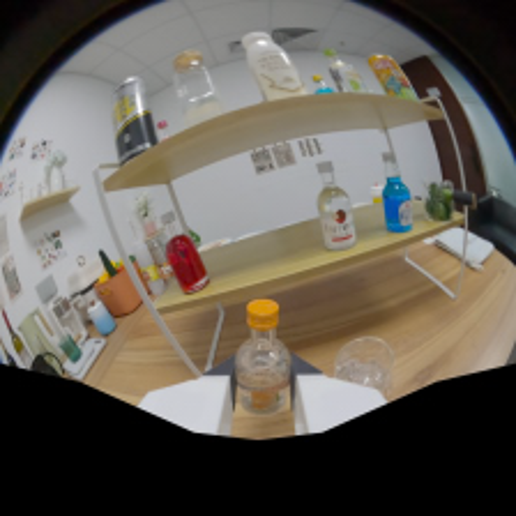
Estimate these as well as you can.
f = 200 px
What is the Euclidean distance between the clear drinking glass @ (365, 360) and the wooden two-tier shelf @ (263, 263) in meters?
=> 0.171 m.
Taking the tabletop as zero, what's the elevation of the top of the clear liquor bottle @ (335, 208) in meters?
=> 0.250 m.
